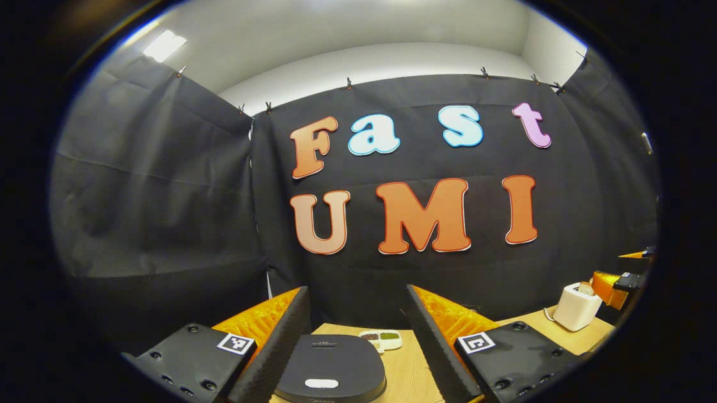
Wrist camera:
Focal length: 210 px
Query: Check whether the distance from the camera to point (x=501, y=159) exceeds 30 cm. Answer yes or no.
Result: Yes.
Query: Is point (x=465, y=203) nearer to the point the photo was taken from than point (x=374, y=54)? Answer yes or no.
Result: Yes.
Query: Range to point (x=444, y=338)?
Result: 7.2 cm.
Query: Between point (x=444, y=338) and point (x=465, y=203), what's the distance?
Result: 73.1 cm.
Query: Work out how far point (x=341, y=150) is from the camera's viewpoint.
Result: 93.0 cm.
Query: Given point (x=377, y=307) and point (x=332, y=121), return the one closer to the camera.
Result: Point (x=377, y=307).
